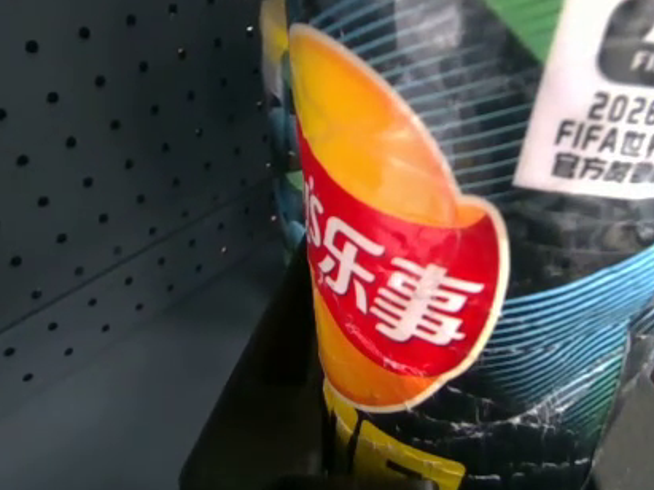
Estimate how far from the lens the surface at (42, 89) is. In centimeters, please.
26.4 centimeters.
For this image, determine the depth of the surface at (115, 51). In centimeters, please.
28.2 centimeters.
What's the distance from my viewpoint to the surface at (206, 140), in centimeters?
35.0 centimeters.
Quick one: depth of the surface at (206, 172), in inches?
14.2 inches.
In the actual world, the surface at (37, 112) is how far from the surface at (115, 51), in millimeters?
50 millimeters.
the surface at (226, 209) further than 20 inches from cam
No.
